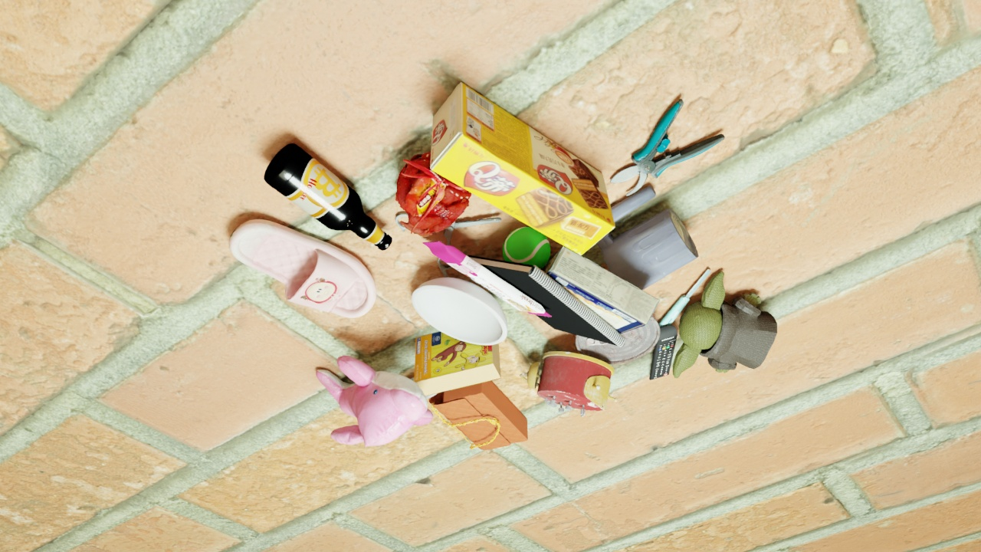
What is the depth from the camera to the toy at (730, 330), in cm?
108.8
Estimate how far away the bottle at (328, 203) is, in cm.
89.4
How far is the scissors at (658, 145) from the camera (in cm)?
88.2
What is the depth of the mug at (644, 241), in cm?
95.5
